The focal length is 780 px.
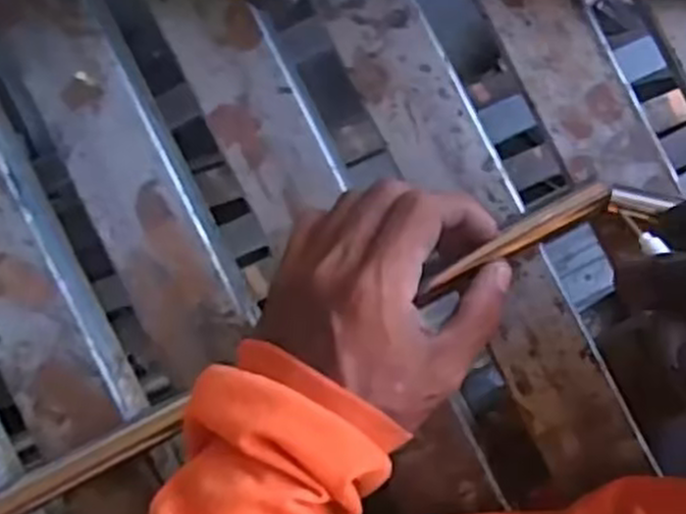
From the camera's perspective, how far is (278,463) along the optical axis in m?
0.34

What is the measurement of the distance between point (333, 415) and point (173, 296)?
0.13 meters

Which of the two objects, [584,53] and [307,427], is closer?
[307,427]

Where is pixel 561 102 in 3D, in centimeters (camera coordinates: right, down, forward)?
(11.0, -7.8, 37.9)

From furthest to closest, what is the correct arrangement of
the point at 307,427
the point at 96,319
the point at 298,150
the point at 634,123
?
the point at 96,319, the point at 298,150, the point at 634,123, the point at 307,427

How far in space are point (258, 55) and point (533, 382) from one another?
21.9cm

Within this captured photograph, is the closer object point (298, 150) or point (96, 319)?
point (298, 150)

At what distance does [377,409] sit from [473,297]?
0.07 m

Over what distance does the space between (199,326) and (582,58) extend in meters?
0.24

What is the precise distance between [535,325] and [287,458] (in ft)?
0.45

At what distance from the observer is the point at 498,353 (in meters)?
0.39

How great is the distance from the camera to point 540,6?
0.38 metres

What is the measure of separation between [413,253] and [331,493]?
103 millimetres

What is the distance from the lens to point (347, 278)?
348 mm

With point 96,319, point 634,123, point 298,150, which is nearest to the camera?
point 634,123

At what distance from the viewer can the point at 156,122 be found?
1.469 feet

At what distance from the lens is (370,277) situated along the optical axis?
33.8 centimetres

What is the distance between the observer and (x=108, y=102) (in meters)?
0.44

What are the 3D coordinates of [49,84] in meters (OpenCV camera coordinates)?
(-0.145, -0.090, 0.450)

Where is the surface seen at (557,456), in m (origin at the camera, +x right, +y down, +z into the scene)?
(0.108, 0.101, 0.387)

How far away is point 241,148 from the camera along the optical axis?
1.386 feet

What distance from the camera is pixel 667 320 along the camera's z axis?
0.28 m

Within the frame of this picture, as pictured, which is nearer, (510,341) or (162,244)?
(510,341)
